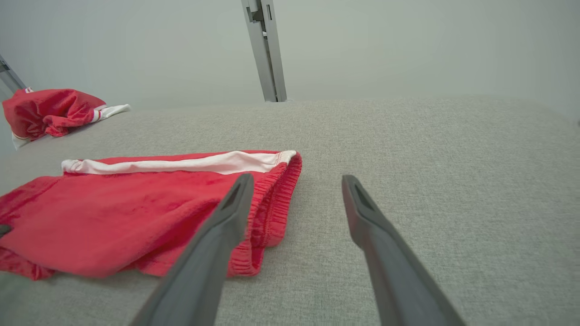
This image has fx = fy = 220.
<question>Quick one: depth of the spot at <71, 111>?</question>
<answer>452mm</answer>
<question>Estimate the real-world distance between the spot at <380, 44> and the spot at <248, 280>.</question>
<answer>648mm</answer>
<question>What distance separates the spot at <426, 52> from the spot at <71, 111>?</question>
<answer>861mm</answer>
